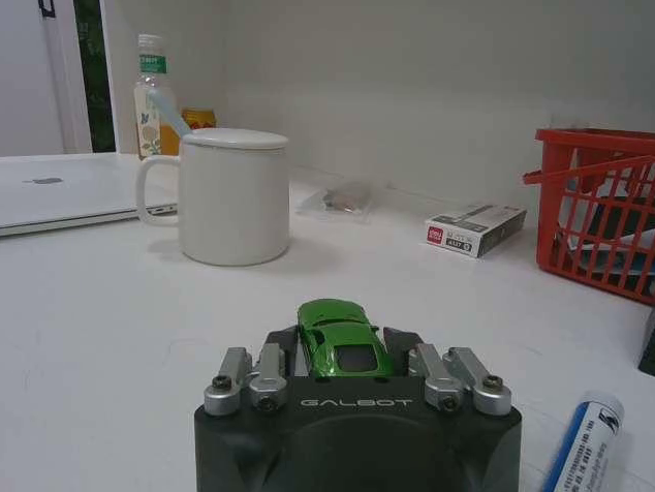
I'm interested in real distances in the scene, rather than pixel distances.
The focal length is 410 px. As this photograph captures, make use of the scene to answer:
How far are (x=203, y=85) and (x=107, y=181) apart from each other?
0.432 metres

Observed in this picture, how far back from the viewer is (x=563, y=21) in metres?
0.435

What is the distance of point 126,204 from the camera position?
16.24 inches

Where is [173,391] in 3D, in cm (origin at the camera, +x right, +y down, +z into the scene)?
(-7.0, 6.6, 18.3)

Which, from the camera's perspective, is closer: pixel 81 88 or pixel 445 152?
pixel 445 152

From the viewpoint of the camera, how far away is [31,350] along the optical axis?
7.94 inches

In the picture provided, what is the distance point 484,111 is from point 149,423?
505 millimetres

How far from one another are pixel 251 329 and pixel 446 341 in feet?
0.377

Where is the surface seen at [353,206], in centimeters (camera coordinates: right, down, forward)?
(3.0, -4.6, 46.7)

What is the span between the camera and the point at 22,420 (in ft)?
0.527

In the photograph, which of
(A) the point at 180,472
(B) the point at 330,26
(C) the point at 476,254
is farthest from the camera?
(B) the point at 330,26

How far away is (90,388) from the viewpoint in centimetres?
18.1

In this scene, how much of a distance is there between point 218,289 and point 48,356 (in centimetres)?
10.6

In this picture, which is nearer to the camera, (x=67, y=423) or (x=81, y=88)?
(x=67, y=423)

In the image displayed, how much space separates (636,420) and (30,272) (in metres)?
0.371

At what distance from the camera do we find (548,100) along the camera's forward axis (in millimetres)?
461

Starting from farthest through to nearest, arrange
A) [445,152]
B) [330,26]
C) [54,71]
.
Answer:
[54,71] → [330,26] → [445,152]

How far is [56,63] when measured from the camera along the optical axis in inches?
71.60

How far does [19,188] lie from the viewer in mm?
450

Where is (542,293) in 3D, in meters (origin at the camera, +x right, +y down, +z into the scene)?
(0.165, 0.036, 0.310)

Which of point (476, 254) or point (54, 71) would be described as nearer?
point (476, 254)

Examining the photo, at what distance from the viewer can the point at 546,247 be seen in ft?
1.122

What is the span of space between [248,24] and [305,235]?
59.5cm
